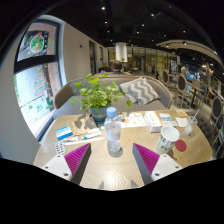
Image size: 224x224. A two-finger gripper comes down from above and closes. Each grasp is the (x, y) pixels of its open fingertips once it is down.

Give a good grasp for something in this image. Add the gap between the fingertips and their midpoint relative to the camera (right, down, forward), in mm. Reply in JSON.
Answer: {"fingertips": [[103, 119], [120, 118]], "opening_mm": 58, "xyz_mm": [0, 26, 296]}

